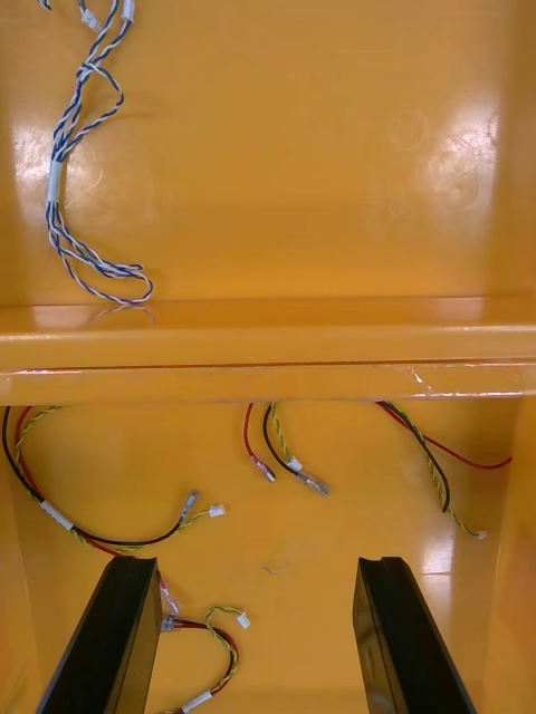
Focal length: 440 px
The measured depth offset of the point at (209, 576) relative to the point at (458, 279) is four centimetres.
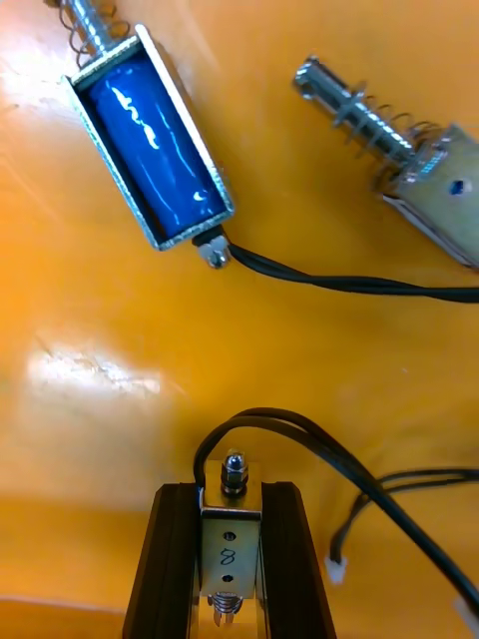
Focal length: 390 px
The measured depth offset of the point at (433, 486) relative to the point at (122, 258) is three centimetres.
